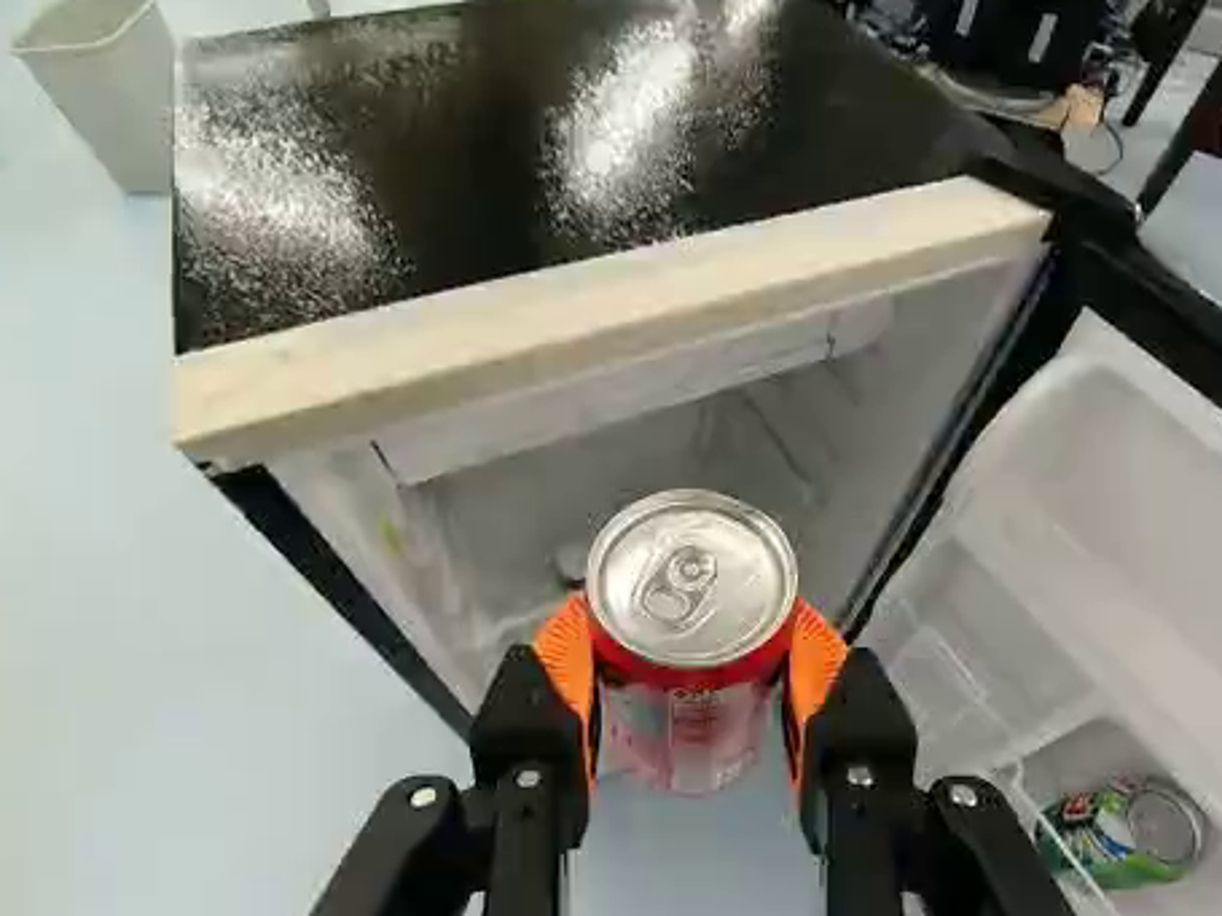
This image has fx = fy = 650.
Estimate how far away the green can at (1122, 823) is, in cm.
44.3
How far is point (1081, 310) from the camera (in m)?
0.369
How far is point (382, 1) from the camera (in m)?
2.501
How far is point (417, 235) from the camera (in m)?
0.321
